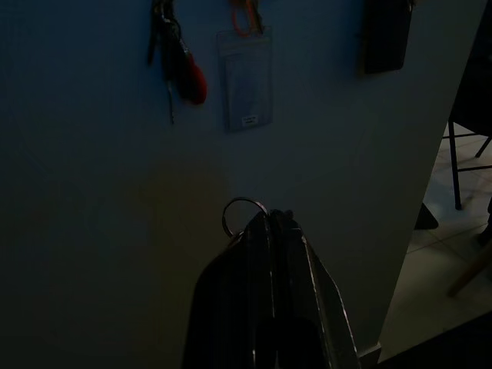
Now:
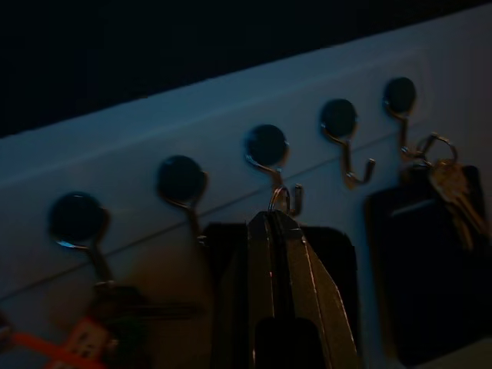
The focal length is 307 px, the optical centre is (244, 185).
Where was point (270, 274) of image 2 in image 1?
on the gripper
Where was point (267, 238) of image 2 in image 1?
on the gripper
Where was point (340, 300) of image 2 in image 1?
on the gripper
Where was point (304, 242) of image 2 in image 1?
on the gripper
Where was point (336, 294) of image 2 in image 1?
on the gripper
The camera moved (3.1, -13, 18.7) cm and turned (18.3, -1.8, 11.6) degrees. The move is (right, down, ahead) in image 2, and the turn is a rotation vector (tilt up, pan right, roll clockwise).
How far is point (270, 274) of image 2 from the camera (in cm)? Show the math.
In image 1: it moves with the camera, so can't triangulate
Depth ≈ 7.5 cm
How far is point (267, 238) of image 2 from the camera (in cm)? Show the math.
In image 1: it moves with the camera, so can't triangulate
Depth ≈ 8.7 cm
